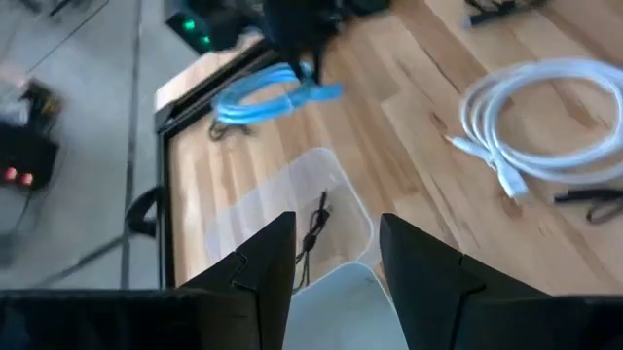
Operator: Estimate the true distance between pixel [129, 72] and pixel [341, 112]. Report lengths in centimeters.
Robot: 321.7 cm
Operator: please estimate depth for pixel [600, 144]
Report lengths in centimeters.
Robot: 29.6 cm
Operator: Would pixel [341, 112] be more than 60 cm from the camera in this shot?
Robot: no
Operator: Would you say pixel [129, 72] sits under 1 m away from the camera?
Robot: no
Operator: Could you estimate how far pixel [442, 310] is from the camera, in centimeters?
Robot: 6.6 cm
